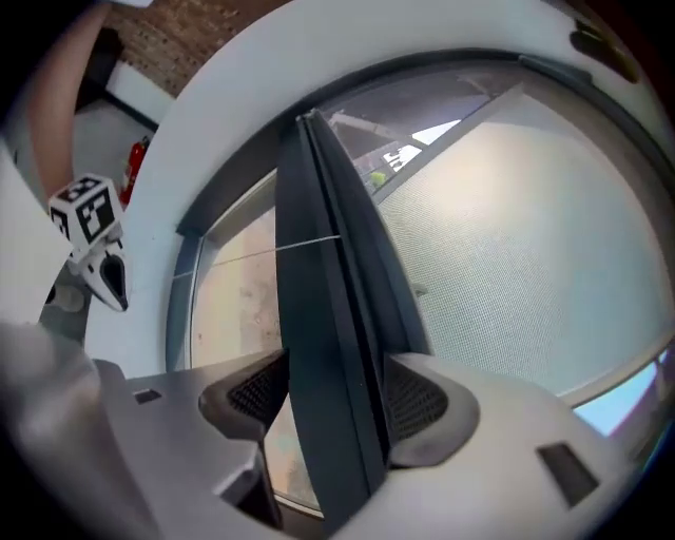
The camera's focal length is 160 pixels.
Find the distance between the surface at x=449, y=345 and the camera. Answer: Depth: 13.4 in.
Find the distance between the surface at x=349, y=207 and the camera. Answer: Depth: 5.7 in.
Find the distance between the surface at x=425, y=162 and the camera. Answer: Depth: 17.5 in.
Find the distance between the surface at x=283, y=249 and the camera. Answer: Depth: 7.2 in.
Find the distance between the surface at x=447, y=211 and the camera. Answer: Depth: 15.6 in.
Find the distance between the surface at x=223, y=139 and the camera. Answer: Depth: 12.9 in.
